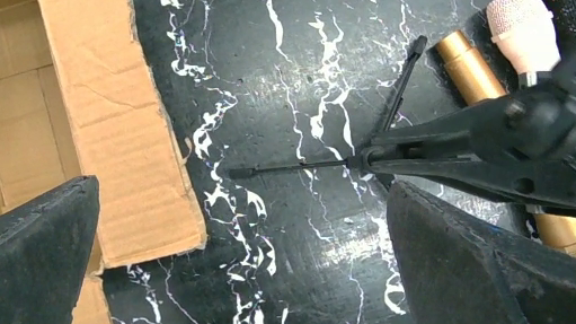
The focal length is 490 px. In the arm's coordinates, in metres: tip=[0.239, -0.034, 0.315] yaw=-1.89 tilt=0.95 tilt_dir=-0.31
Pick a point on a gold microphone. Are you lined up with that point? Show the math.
Gold microphone: at (574, 236)
Spot straight below the gripper: (249, 173)
Gap right in the picture ≈ 0.269 m
Gap up in the picture ≈ -0.051 m
Picture right, in the arm's axes = (cos(yaw), sin(yaw)) = (cos(-1.89), sin(-1.89)) = (-0.314, -0.949)
Picture up, in the arm's axes = (-sin(yaw), cos(yaw)) = (0.949, -0.314)
Move = gap right × picture right + gap up × picture up = 0.269 × (-0.314, -0.949) + (-0.051) × (0.949, -0.314) = (-0.133, -0.239) m
New position = tip + move = (0.239, -0.034) + (-0.133, -0.239) = (0.106, -0.273) m
Distance to move = √((-0.133)² + (-0.239)²) = 0.274 m
Lined up (within 0.02 m)? 0.274 ≥ 0.02, so no
